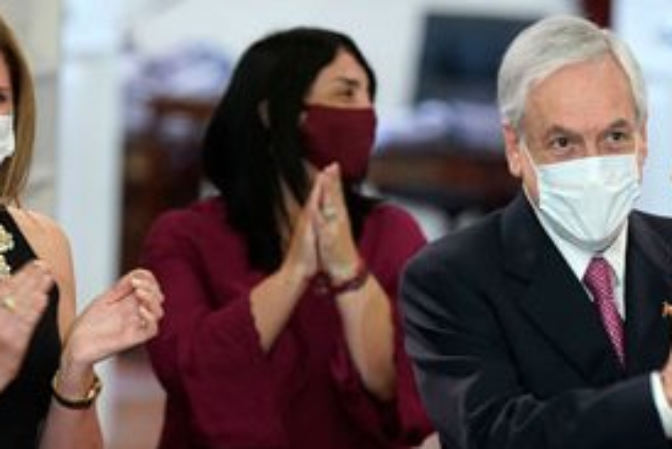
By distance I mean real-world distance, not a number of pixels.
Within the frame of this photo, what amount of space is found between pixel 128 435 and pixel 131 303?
1779 cm

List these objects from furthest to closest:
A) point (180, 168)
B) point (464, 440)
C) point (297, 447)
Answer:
1. point (180, 168)
2. point (297, 447)
3. point (464, 440)

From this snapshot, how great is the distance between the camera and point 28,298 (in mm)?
7831

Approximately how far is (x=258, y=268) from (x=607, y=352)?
2.64m

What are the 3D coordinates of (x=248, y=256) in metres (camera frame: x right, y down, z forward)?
(-0.15, 0.06, 10.59)

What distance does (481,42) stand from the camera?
34298 millimetres

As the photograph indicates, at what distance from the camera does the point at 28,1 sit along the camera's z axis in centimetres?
1518

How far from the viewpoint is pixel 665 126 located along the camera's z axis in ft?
81.7

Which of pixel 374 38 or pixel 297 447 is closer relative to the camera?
pixel 297 447

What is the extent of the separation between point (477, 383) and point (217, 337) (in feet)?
7.71

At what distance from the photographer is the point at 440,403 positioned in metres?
8.02

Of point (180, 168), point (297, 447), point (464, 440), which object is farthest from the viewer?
point (180, 168)

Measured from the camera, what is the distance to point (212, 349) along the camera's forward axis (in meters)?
10.2

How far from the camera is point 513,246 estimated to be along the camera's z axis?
8115 millimetres

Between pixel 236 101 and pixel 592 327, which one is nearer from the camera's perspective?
pixel 592 327

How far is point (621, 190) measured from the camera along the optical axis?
7.99 metres

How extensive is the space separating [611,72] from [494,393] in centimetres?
48

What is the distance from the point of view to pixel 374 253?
34.8 feet

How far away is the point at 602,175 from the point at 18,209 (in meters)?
0.98

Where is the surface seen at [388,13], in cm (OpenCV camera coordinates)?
(31, -124, 3609)

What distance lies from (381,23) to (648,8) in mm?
10413

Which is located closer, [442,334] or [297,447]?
[442,334]

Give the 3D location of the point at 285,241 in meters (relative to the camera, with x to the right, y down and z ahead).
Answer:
(-0.09, 0.03, 10.56)
